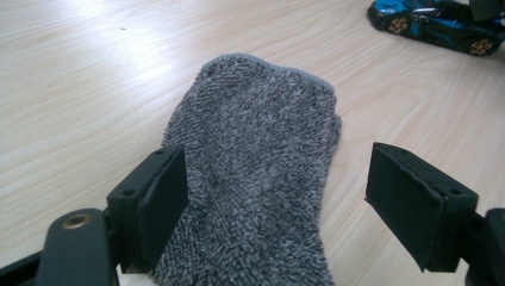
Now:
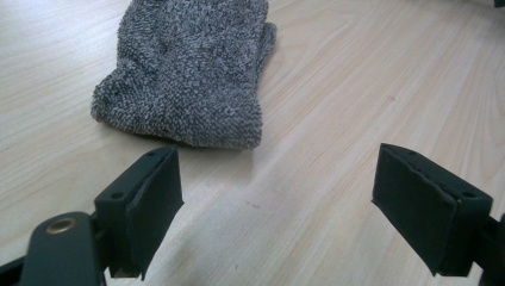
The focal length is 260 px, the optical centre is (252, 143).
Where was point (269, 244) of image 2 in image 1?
out of view
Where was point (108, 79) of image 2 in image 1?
hidden
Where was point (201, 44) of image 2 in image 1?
[262, 186]
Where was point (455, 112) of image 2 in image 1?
out of view
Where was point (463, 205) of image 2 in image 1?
on the gripper
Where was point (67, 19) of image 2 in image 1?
[108, 102]
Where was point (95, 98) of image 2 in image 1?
hidden
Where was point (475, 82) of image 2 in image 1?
out of view
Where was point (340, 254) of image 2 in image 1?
out of view
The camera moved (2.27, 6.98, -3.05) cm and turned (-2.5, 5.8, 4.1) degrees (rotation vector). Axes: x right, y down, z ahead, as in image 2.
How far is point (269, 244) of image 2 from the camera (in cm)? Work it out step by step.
Match in image 1: out of view, so can't triangulate
Estimated depth ≈ 13.0 cm
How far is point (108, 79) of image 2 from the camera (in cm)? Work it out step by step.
Match in image 1: hidden, so can't triangulate
Estimated depth ≈ 14.1 cm
